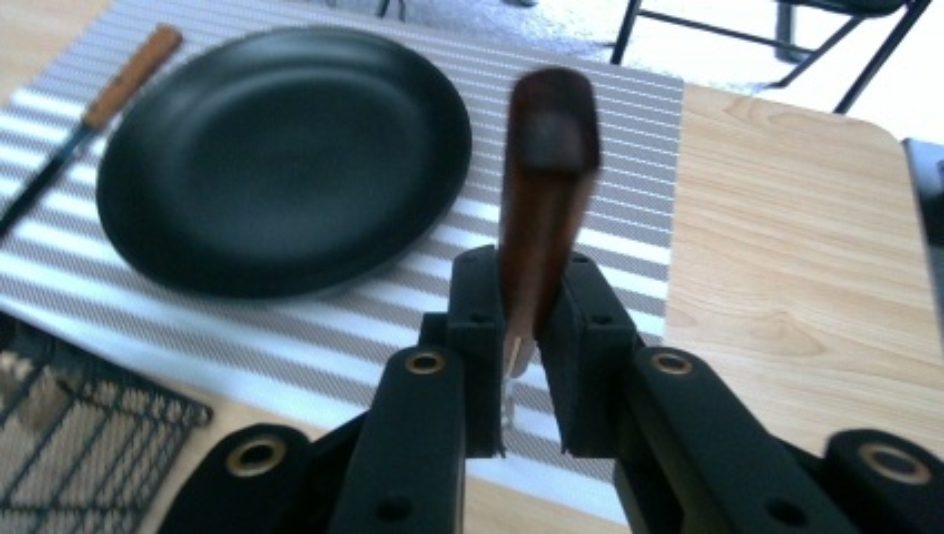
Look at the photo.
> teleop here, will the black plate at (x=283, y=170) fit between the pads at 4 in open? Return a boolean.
False
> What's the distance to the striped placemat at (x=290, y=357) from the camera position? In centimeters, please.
24.9
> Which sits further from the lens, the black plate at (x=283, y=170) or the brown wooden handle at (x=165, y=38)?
brown wooden handle
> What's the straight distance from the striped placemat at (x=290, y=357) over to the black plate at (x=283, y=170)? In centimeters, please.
11.8
